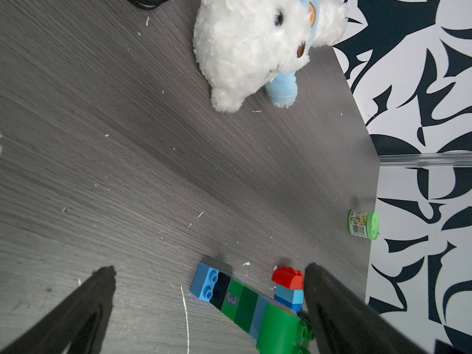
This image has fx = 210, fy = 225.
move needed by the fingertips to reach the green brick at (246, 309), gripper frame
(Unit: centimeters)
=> Right: 3.7cm, down: 11.6cm, forward: 5.3cm
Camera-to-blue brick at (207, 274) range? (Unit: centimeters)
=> 22.8cm
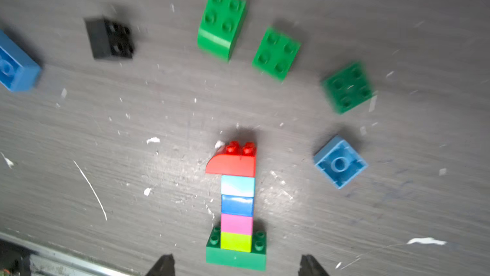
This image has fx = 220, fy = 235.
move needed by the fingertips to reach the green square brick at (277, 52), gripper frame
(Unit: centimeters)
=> Right: 2.8cm, up: 6.8cm, forward: 13.4cm
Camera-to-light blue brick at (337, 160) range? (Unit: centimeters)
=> 20.3cm
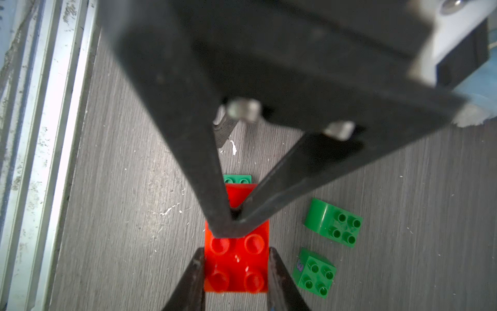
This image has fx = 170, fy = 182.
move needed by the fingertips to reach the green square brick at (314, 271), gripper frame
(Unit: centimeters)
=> Right: 7.6cm, down: 8.8cm, forward: 4.8cm
